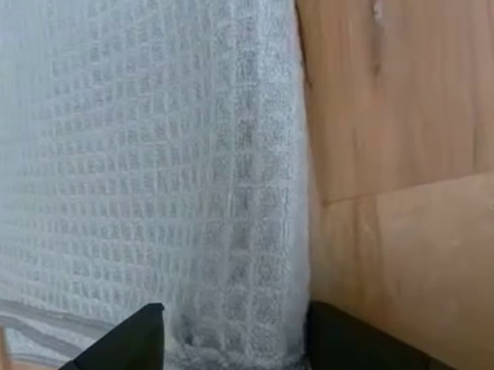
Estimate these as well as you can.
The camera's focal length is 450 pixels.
To face the cloth located at column 131, row 91 head-on, the hand should translate 3.2cm left and 5.1cm up.
Moving straight along its axis, the tool tip reaches the level of the cloth located at column 131, row 91 after 5.7cm.
